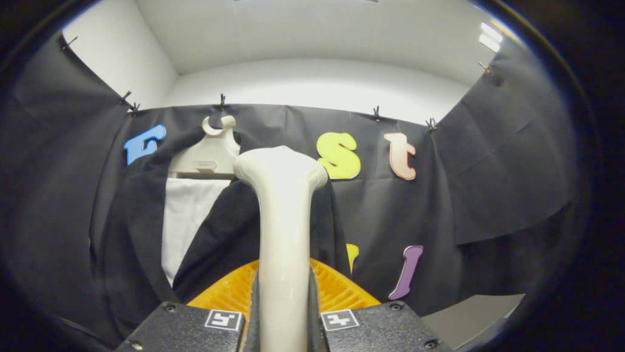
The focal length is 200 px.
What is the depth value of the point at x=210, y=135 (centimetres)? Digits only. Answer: 31.4
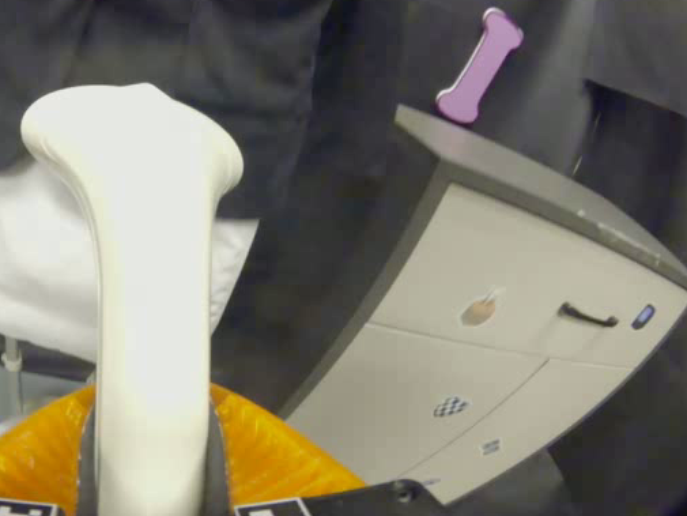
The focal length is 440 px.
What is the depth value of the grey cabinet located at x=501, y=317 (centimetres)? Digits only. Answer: 39.8
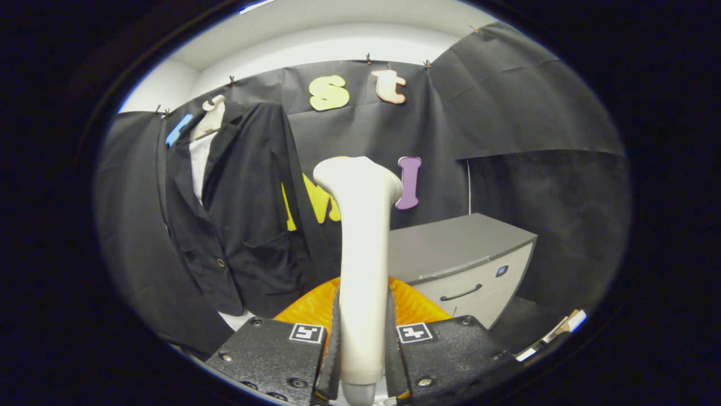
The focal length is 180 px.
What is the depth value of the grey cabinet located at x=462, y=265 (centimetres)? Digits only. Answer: 32.2
